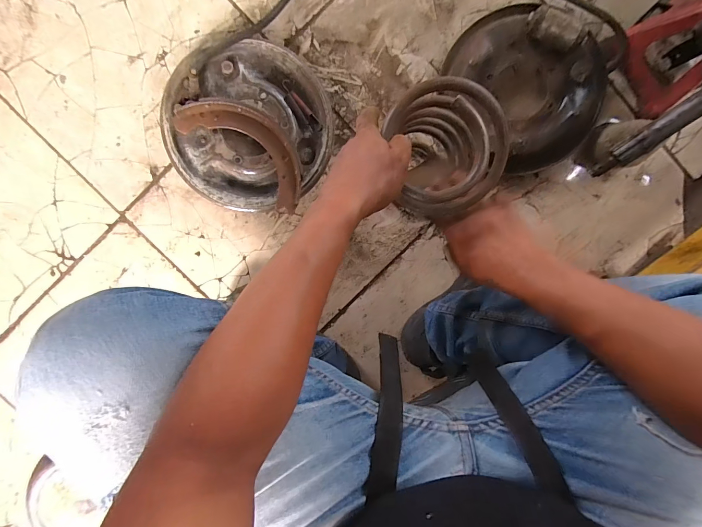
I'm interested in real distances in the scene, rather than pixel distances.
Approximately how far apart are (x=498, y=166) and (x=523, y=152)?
0.271 meters

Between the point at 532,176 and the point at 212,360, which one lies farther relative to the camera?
the point at 532,176

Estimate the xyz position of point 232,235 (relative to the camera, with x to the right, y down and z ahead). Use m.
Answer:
(-0.218, -0.051, 0.622)

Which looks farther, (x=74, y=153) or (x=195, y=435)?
(x=74, y=153)

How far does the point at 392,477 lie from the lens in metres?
0.299

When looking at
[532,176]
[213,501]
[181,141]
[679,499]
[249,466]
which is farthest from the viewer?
[532,176]

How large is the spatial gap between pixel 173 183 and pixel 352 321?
0.413 meters

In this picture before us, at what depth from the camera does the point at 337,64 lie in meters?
0.596

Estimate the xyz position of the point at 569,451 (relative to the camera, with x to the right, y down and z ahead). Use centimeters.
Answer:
(19.9, 17.1, 30.8)

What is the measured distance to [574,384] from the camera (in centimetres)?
32.9

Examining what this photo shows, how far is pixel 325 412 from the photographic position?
0.305 meters

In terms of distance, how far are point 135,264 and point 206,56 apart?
384mm

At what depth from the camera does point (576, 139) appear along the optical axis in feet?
1.941

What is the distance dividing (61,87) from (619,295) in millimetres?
853

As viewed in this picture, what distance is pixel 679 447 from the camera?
27.6 cm

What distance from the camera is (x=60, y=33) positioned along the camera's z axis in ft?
1.867

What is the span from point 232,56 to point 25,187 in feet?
1.418

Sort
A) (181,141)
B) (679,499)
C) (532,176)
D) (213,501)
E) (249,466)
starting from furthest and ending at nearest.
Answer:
(532,176), (181,141), (679,499), (249,466), (213,501)

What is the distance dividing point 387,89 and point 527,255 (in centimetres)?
42.2

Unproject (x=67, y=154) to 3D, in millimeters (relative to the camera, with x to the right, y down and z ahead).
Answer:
(-499, -192, 594)

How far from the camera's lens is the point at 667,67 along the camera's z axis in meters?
0.600

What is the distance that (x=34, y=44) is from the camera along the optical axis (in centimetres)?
57.2

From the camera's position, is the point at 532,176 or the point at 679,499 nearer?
the point at 679,499
